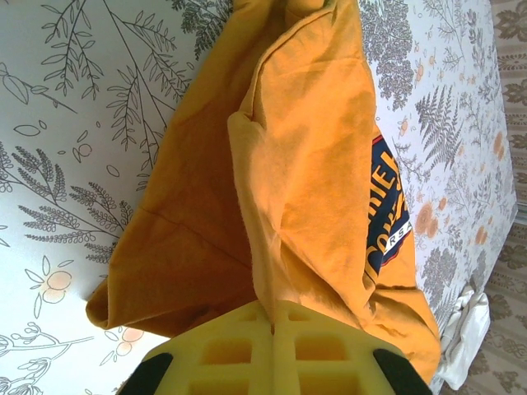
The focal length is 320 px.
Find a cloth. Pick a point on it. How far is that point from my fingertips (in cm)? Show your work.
Where the fingertips would meet: pixel (272, 315), depth ≈ 9.4 cm
Cloth: pixel (469, 322), depth ≈ 61.7 cm
Ahead = object depth - fingertip depth = 61.7 - 9.4 = 52.3 cm
Right of the fingertips ≈ 39.4 cm
Down from the fingertips ≈ 20.9 cm
Total distance = √(ahead² + right² + down²) = √(52.3² + 39.4² + 20.9²) = 68.7 cm
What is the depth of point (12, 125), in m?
0.14
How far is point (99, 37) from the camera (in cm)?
14.7
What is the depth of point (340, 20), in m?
0.21
